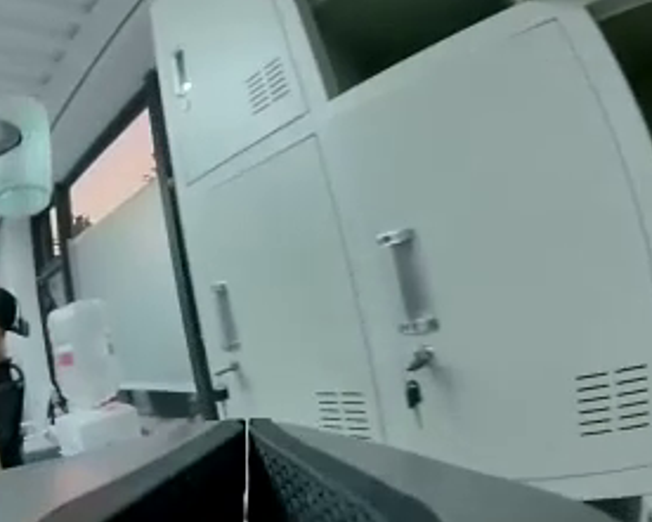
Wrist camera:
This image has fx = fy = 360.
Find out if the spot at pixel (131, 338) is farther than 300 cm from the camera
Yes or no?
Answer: No
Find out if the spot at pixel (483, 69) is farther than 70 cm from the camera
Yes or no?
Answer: No
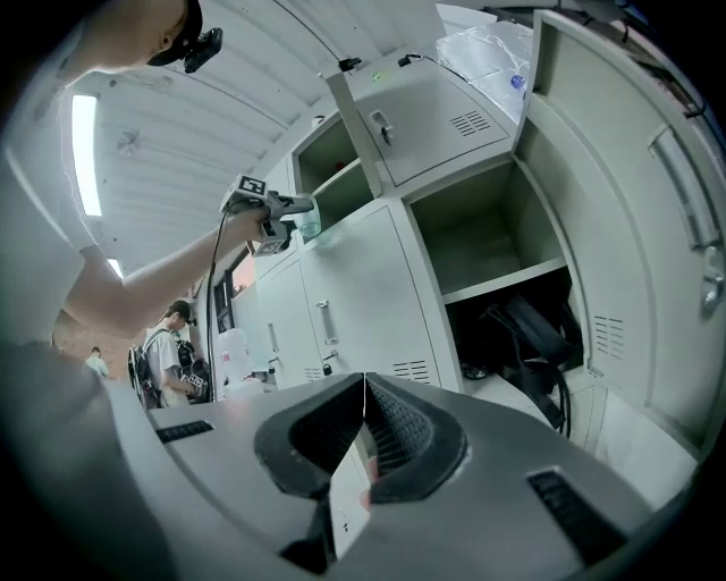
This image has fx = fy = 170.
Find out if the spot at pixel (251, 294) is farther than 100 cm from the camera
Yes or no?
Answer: Yes
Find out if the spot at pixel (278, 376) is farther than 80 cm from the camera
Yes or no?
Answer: No
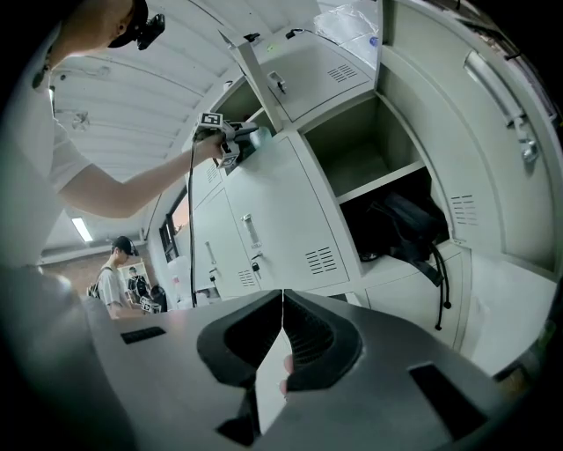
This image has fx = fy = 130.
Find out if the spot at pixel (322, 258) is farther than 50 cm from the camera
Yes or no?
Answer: No
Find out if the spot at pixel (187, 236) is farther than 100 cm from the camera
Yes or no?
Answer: Yes
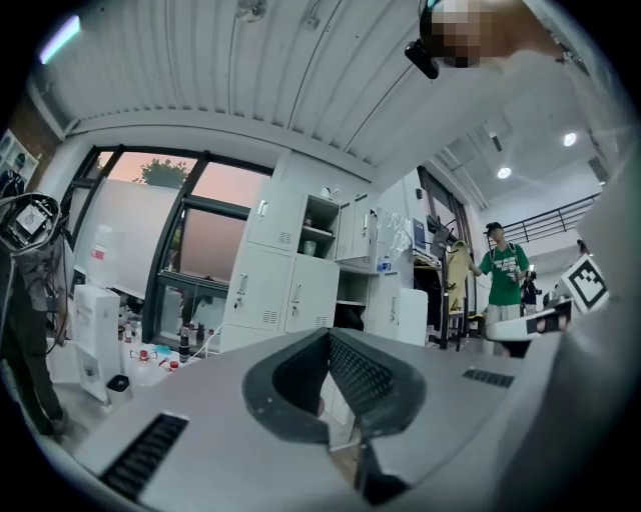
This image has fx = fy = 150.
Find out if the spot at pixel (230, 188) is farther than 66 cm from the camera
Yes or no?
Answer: Yes
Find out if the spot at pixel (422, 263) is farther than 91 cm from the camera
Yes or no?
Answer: Yes
